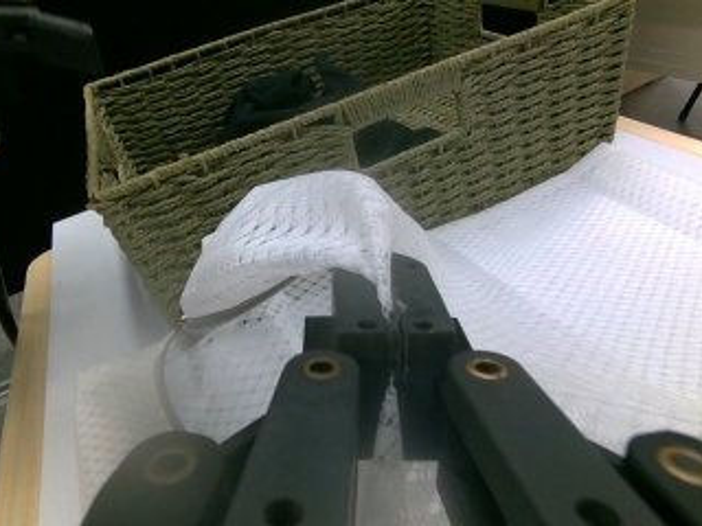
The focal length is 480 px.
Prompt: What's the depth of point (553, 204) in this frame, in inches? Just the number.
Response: 14.2

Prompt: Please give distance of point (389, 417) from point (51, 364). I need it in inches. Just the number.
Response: 13.3

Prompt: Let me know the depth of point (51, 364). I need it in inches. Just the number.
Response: 13.2

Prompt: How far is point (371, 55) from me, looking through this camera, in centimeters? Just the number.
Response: 54.1

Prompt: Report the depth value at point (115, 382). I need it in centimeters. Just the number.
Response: 30.6

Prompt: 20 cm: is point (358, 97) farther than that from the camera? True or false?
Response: True

